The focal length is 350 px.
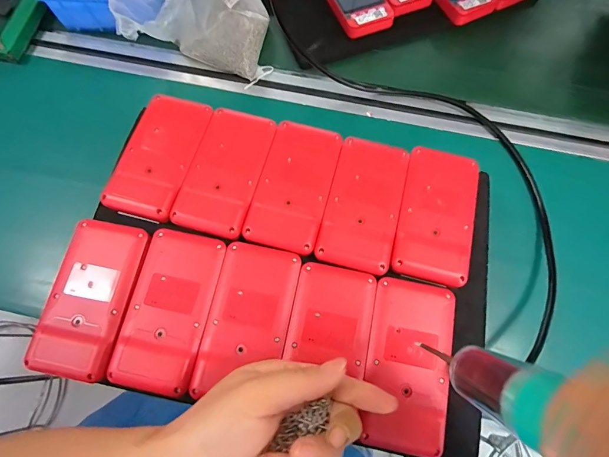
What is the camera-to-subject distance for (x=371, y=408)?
0.21 meters

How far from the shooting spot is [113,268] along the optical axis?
11.22 inches

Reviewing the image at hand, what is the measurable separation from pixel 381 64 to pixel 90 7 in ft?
1.21

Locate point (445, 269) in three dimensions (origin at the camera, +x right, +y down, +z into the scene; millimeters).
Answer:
(112, 33, 282)

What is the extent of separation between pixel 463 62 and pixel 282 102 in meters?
0.26

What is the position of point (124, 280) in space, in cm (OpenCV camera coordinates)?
(-14.3, 4.2, 28.2)

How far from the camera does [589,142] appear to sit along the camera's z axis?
421 mm

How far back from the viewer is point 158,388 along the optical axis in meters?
0.26

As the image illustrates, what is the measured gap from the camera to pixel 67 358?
0.863ft

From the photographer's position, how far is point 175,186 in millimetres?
304

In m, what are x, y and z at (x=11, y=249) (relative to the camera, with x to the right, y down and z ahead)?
(-0.529, 0.038, 0.640)

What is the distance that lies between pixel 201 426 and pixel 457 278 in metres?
0.21

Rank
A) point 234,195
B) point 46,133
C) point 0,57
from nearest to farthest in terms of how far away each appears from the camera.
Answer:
point 234,195, point 0,57, point 46,133

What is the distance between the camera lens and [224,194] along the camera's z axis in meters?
0.30

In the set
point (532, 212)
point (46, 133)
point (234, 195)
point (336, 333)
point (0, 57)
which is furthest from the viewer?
point (46, 133)

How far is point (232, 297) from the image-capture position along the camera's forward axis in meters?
0.28

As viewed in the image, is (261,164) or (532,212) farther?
(532,212)

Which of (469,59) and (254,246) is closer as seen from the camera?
(254,246)

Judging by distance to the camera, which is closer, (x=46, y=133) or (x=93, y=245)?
(x=93, y=245)

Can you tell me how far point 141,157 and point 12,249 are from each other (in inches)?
20.14

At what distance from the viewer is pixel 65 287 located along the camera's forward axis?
28.2 centimetres

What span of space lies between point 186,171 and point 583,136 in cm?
45.2

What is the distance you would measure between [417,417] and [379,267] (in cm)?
11.1
